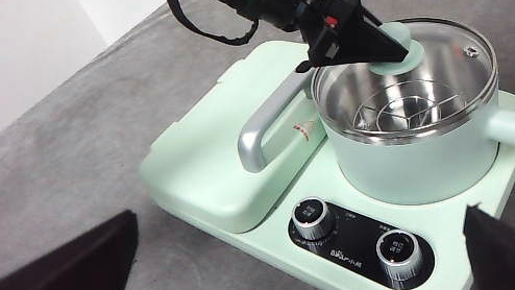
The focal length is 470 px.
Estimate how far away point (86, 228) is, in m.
0.59
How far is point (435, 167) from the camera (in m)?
0.38
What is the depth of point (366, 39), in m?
0.37
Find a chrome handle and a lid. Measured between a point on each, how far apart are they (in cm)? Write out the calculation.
Chrome handle: at (251, 136), depth: about 43.7 cm
Lid: at (373, 106), depth: about 42.9 cm
Gap across the image: about 11.6 cm
Depth gap = 43.7 - 42.9 = 0.8 cm
Straight-line distance = sqrt(gap across the image^2 + depth gap^2) = sqrt(11.6^2 + 0.8^2) = 11.6 cm
